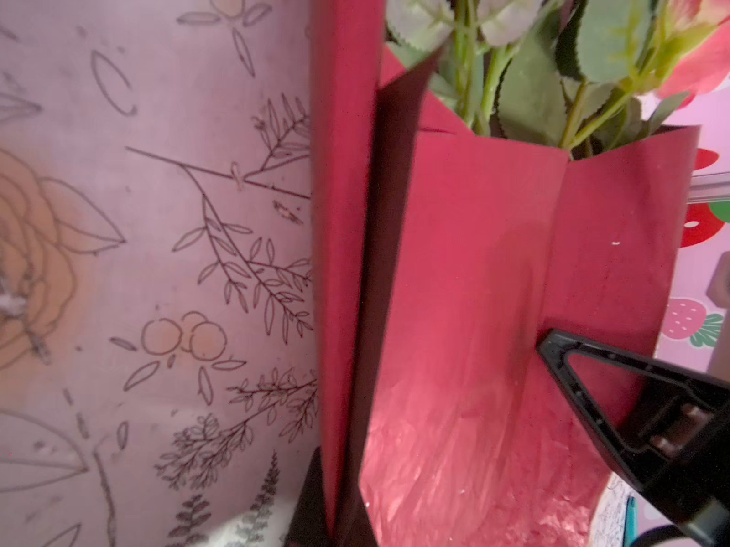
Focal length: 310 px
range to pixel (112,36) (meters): 0.057
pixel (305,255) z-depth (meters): 0.090
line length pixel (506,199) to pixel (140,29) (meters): 0.130
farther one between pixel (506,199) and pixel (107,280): pixel (506,199)
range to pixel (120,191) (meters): 0.059
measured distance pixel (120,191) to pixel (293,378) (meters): 0.063
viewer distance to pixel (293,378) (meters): 0.090
